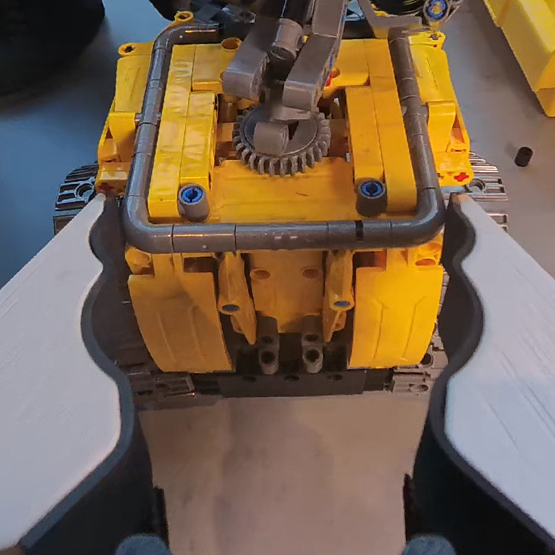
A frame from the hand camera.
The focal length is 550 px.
Query: Given 280mm, is the point at 137,40 nearer the camera than that? (Y/N)
Result: N.
Query: Tell me which of the point at 215,319 and the point at 248,437 sits nearer to the lens. Tell me briefly.
Result: The nearer one is the point at 215,319.
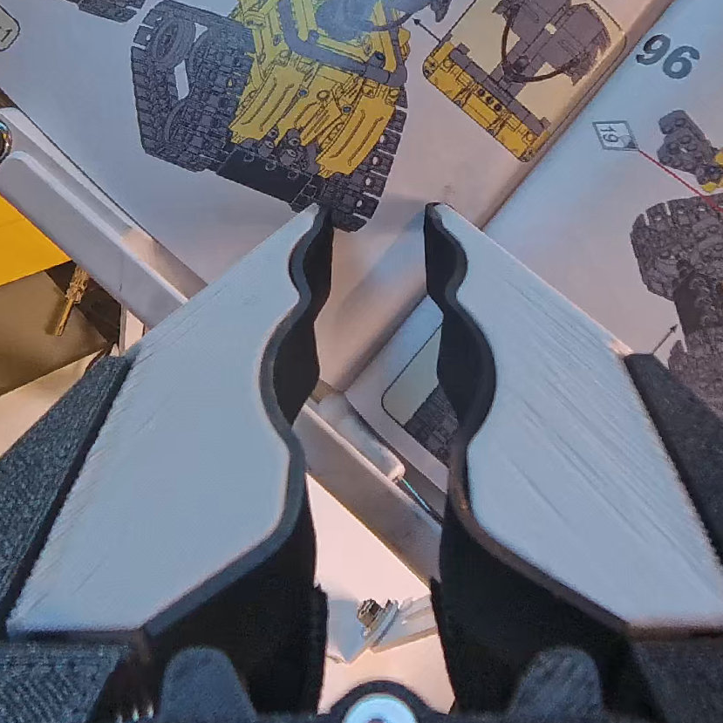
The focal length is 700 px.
Query: Given 40mm, is the point at 187,427 nearer the camera than that? (Y/N)
Result: N.
